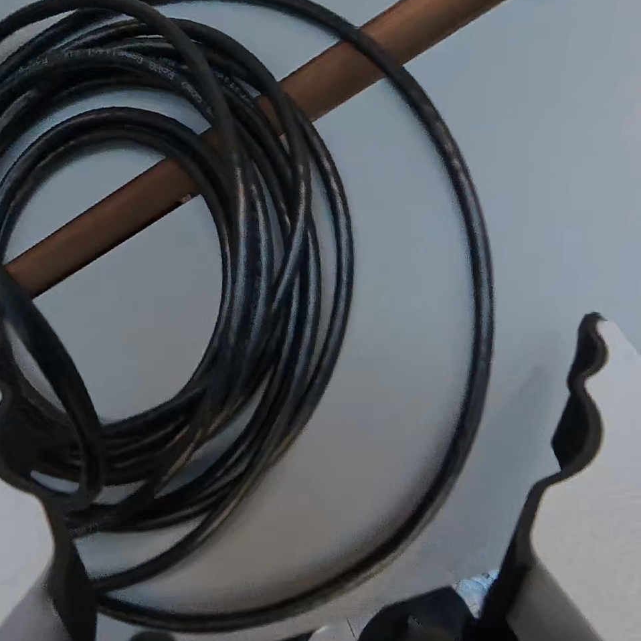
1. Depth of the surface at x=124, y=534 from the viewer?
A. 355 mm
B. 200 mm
B.
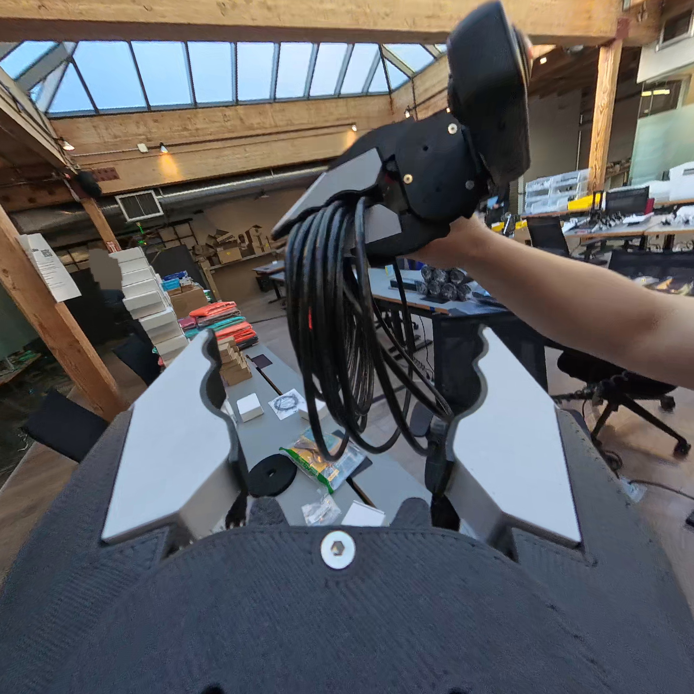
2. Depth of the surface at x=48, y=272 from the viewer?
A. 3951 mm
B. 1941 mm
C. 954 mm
B.
